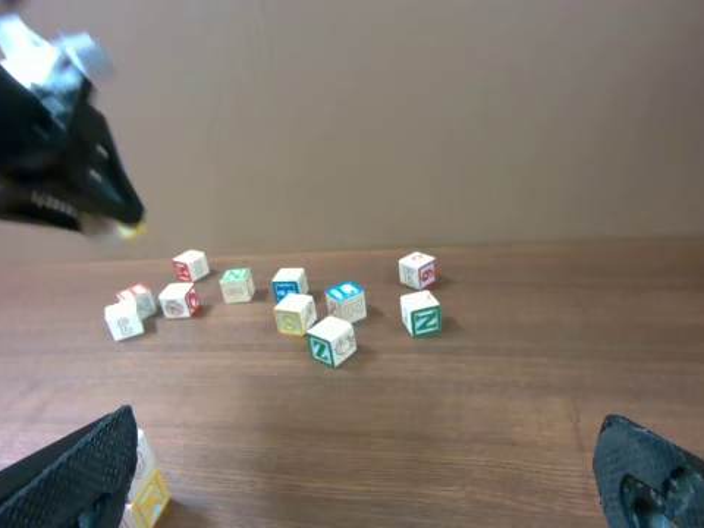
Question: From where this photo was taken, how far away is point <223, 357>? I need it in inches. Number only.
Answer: 18.1

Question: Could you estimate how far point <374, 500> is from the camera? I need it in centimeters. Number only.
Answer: 29.4

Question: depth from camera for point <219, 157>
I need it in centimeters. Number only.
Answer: 63.8

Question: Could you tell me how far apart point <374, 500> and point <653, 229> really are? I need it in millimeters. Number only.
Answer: 493

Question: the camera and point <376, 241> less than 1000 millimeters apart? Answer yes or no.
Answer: Yes

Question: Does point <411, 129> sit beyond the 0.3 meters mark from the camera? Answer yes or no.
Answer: Yes

